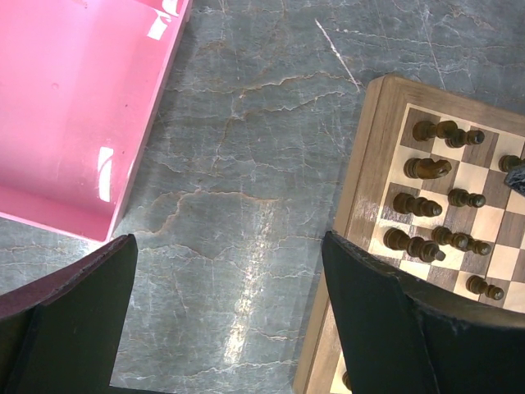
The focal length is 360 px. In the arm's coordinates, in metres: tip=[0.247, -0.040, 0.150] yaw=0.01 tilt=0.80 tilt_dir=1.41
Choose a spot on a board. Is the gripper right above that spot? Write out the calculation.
Board: pixel (509, 223)
Going straight down, the gripper lands at: (199, 205)
Gap right in the image ≈ 0.275 m
Gap up in the image ≈ -0.019 m
Image right, in the arm's axes = (cos(yaw), sin(yaw)) = (cos(0.01), sin(0.01)) = (1.000, 0.010)
Image up, in the arm's axes = (-sin(yaw), cos(yaw)) = (-0.010, 1.000)
Move = gap right · image right + gap up · image up = 0.275 · (1.000, 0.010) + (-0.019) · (-0.010, 1.000) = (0.275, -0.016) m
Goal = tip + move = (0.247, -0.040) + (0.275, -0.016) = (0.522, -0.056) m
Length of the move = √(0.275² + (-0.016)²) = 0.275 m
Lined up (within 0.02 m)? 0.275 ≥ 0.02, so no
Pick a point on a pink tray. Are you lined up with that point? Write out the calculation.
Pink tray: pixel (24, 80)
Going straight down, the gripper lands at: (199, 205)
Gap right in the image ≈ -0.125 m
Gap up in the image ≈ 0.091 m
Image right, in the arm's axes = (cos(yaw), sin(yaw)) = (cos(0.01), sin(0.01)) = (1.000, 0.010)
Image up, in the arm's axes = (-sin(yaw), cos(yaw)) = (-0.010, 1.000)
Move = gap right · image right + gap up · image up = -0.125 · (1.000, 0.010) + 0.091 · (-0.010, 1.000) = (-0.126, 0.090) m
Goal = tip + move = (0.247, -0.040) + (-0.126, 0.090) = (0.121, 0.050) m
Length of the move = √((-0.126)² + 0.090²) = 0.155 m
Lined up (within 0.02 m)? 0.155 ≥ 0.02, so no
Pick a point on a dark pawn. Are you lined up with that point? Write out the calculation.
Dark pawn: pixel (477, 286)
Going straight down, the gripper lands at: (199, 205)
Gap right in the image ≈ 0.237 m
Gap up in the image ≈ -0.072 m
Image right, in the arm's axes = (cos(yaw), sin(yaw)) = (cos(0.01), sin(0.01)) = (1.000, 0.010)
Image up, in the arm's axes = (-sin(yaw), cos(yaw)) = (-0.010, 1.000)
Move = gap right · image right + gap up · image up = 0.237 · (1.000, 0.010) + (-0.072) · (-0.010, 1.000) = (0.238, -0.070) m
Goal = tip + move = (0.247, -0.040) + (0.238, -0.070) = (0.485, -0.110) m
Length of the move = √(0.238² + (-0.070)²) = 0.248 m
Lined up (within 0.02 m)? 0.248 ≥ 0.02, so no
